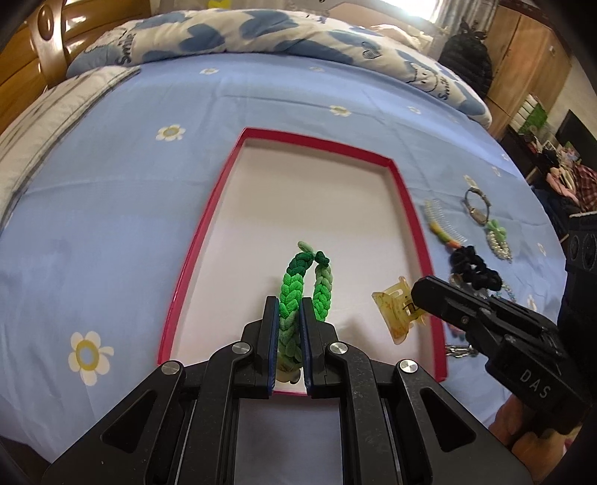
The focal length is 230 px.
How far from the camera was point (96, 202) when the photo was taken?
196 millimetres

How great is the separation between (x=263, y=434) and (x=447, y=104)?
3.985 ft

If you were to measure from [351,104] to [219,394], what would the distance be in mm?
537

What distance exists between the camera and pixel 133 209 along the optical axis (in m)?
0.201

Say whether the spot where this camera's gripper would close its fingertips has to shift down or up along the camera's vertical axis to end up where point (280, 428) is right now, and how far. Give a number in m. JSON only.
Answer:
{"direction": "down", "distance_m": 0.091}

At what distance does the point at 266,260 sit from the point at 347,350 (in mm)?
130

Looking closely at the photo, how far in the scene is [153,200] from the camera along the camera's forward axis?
0.211 m

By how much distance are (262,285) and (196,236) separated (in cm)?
6.5

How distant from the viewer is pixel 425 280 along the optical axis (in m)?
0.117

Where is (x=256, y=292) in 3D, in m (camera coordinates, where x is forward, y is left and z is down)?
(0.180, 0.025, 0.037)

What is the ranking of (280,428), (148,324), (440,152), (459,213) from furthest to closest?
(440,152) → (459,213) → (148,324) → (280,428)

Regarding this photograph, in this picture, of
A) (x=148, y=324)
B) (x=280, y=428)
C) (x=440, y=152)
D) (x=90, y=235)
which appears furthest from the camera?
(x=440, y=152)

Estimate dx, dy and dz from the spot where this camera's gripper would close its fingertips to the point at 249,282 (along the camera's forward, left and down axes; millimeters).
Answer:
(53, 31, -5)

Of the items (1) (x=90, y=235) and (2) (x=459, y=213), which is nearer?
(1) (x=90, y=235)

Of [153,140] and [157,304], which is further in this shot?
[153,140]

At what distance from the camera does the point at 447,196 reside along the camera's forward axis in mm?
318

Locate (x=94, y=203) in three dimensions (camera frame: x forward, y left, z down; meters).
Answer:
(0.194, 0.224, -0.049)

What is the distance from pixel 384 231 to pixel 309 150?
14.6cm

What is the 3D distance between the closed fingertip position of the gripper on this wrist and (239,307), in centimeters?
5.6

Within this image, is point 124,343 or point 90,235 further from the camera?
point 90,235

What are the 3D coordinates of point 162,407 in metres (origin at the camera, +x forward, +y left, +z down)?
(0.046, 0.035, 0.046)

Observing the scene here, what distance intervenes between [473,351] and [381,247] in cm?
16.5

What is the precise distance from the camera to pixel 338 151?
292 millimetres

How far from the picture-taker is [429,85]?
2.131ft

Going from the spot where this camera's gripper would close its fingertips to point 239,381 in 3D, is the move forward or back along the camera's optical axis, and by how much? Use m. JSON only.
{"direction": "back", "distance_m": 0.064}

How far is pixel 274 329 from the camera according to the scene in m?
0.090

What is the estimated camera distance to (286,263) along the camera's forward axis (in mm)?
199
